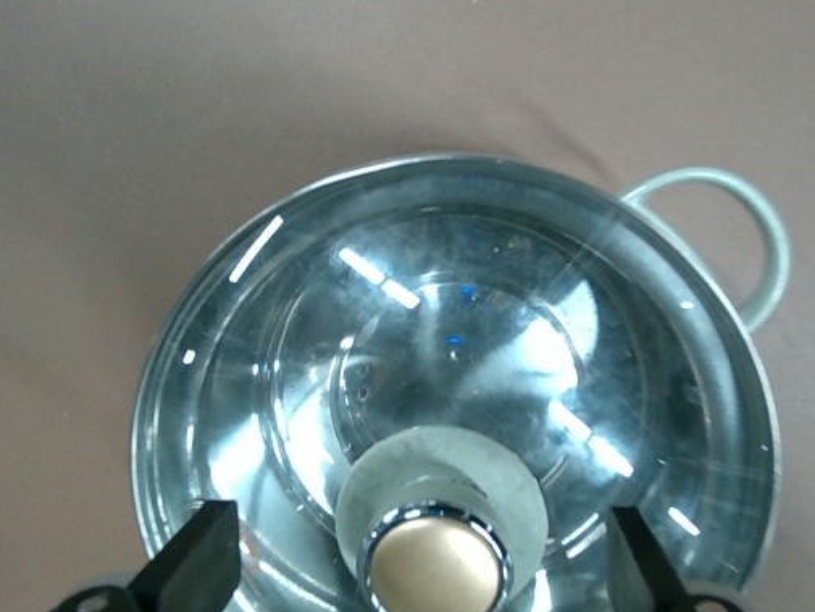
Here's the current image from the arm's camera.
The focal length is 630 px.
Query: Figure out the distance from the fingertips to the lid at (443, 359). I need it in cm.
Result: 18 centimeters.
